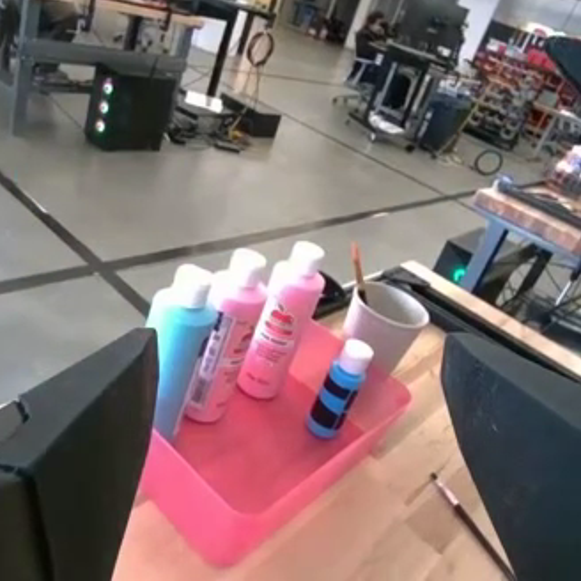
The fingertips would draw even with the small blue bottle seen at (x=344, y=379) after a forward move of thirty-six centimetres.
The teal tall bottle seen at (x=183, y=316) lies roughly thirty-one centimetres from the fingertips.
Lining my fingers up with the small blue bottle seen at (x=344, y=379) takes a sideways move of eight centimetres right.
